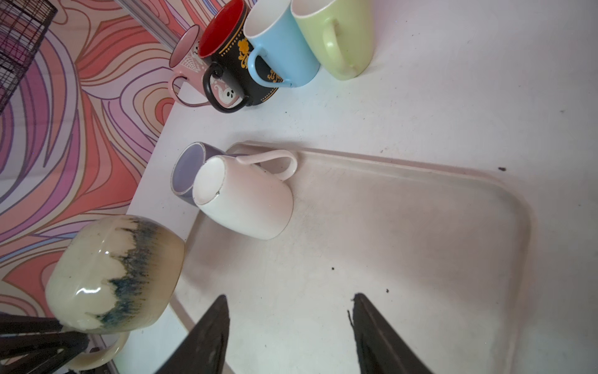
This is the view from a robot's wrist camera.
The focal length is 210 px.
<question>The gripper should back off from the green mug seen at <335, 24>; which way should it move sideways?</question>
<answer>left</answer>
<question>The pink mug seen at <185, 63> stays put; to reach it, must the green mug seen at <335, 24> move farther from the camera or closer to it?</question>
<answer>farther</answer>
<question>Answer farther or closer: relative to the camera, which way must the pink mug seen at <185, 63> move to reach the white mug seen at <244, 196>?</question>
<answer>closer</answer>
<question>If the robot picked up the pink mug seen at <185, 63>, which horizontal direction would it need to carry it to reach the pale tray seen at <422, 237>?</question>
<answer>right</answer>
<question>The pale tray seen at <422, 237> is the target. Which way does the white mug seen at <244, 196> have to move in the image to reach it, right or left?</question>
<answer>right</answer>
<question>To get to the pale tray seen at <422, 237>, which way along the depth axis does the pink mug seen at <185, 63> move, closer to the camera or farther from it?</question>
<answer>closer</answer>
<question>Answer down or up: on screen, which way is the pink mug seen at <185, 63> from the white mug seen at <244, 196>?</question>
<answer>up</answer>
